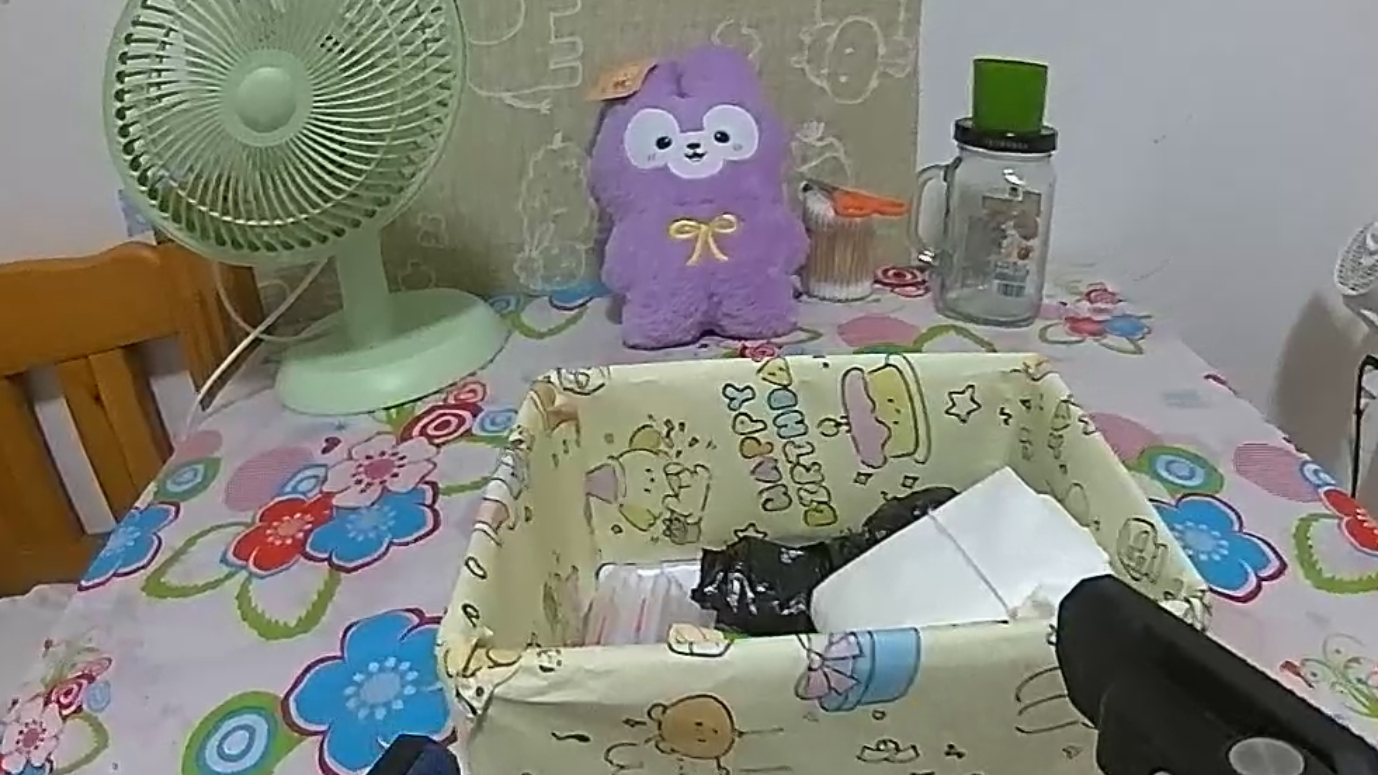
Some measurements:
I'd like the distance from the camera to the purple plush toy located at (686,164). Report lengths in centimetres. 53.1 cm.
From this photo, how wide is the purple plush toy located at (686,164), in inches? 4.8 in.
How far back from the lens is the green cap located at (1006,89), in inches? 20.1 in.
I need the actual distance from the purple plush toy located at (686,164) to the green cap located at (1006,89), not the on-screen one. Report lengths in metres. 0.216 m.
